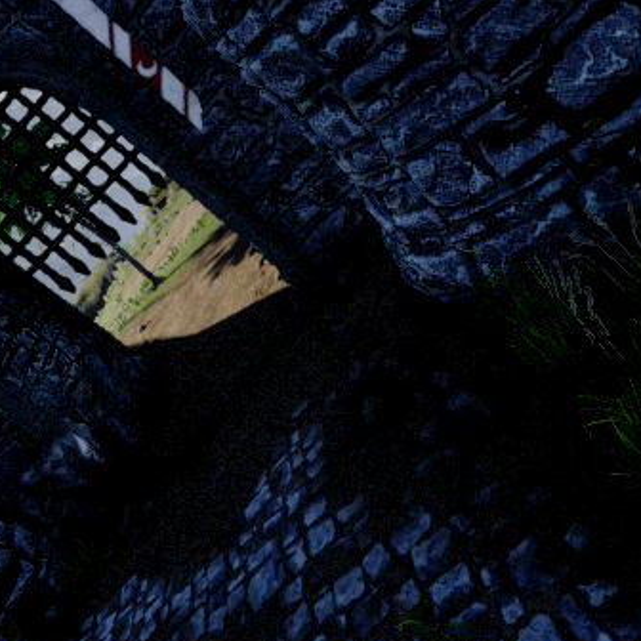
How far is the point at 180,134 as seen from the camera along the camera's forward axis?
28.9 feet

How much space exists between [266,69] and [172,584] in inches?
237

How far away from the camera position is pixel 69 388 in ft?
38.4

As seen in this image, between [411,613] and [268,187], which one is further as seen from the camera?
[268,187]

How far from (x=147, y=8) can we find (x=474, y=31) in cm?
529

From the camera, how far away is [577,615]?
4257 mm

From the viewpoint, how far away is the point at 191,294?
16106 mm

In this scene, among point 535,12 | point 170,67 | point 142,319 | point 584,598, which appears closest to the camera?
point 584,598

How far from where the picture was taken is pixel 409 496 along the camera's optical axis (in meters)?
5.75

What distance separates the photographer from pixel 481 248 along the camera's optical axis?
20.2ft

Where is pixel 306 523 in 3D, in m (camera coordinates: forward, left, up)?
(6.53, 0.20, -1.93)

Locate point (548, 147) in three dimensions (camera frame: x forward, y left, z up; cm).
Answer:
(533, -190, 150)

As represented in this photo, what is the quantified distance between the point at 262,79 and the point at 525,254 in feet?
9.91

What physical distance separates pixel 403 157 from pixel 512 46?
1305 millimetres

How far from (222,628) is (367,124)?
5.07 meters

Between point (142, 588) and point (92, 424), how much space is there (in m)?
3.98

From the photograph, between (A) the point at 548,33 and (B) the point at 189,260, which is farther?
(B) the point at 189,260

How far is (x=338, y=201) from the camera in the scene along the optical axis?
9.78 metres

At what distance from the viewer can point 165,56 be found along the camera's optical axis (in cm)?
827

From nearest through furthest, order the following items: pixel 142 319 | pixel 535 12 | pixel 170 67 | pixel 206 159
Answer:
1. pixel 535 12
2. pixel 170 67
3. pixel 206 159
4. pixel 142 319

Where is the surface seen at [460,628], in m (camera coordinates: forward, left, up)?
(4.73, -0.88, -2.00)

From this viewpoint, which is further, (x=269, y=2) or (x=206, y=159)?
(x=206, y=159)

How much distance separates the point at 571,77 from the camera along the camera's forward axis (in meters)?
5.04
